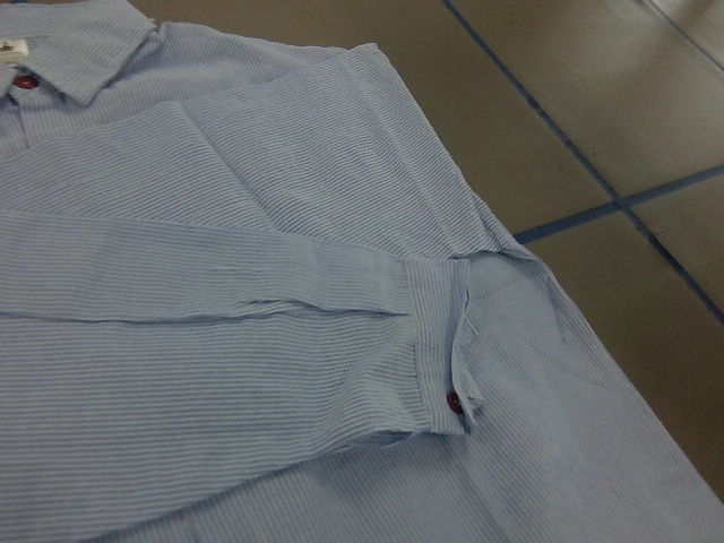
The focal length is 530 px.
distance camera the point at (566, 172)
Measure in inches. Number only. 18.3
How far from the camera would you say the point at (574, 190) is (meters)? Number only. 0.454
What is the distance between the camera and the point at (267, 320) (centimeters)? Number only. 29.8
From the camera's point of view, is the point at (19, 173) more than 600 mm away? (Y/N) N
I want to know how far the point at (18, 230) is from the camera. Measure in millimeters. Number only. 292
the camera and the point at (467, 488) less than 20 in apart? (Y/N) Y
